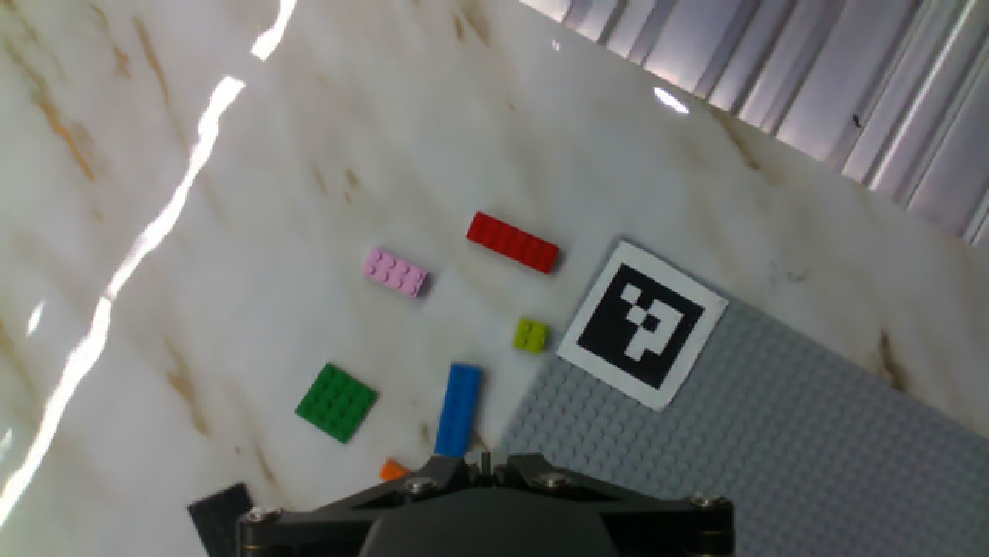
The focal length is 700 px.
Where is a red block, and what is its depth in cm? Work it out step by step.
Position in the image: (513, 242)
Endpoints: (470, 224), (555, 262)
Size in pixels = sqrt((555 - 470)^2 + (262 - 224)^2) = 93 px
Actual size ≈ 4.9 cm
Distance from the camera = focal length * actual size / size in pixels = 700 * 4.9 / 93 = 36.9 cm
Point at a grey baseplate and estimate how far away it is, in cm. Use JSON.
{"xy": [804, 449], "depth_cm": 37.2}
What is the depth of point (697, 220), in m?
0.38
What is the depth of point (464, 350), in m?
0.38
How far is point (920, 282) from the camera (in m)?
0.37
